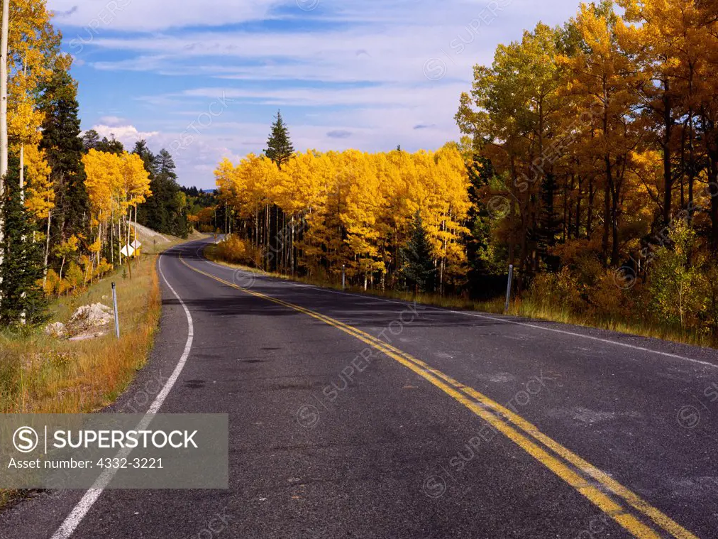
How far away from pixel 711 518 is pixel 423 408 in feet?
9.74

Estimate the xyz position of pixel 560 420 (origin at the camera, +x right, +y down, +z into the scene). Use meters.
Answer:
(2.03, 1.51, 5.39)

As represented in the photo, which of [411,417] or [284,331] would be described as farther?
[284,331]

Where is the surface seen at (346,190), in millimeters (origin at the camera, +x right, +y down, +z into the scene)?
(-1088, -6908, 47128)

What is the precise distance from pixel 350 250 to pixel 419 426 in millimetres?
42025

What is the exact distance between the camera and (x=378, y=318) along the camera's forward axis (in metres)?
14.6

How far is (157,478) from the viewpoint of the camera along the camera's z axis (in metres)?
4.30

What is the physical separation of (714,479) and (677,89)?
1831 centimetres

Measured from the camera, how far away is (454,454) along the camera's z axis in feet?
15.0

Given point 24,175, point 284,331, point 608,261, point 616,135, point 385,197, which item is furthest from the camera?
point 385,197

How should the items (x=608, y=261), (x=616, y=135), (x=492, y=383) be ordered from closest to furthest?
(x=492, y=383) < (x=616, y=135) < (x=608, y=261)

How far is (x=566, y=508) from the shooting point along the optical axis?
140 inches

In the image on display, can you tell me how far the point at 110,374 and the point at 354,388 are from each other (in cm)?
359

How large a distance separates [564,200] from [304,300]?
16.8m

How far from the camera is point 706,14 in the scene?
1694 cm

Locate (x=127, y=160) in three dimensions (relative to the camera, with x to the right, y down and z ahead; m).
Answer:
(-26.51, -12.42, 61.57)

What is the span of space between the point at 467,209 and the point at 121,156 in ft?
170

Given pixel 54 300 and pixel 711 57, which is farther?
pixel 54 300

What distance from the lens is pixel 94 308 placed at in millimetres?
22091

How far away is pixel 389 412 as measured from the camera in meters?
5.85

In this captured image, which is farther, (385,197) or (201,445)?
(385,197)

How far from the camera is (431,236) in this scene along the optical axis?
3636cm

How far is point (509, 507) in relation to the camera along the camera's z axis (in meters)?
3.61
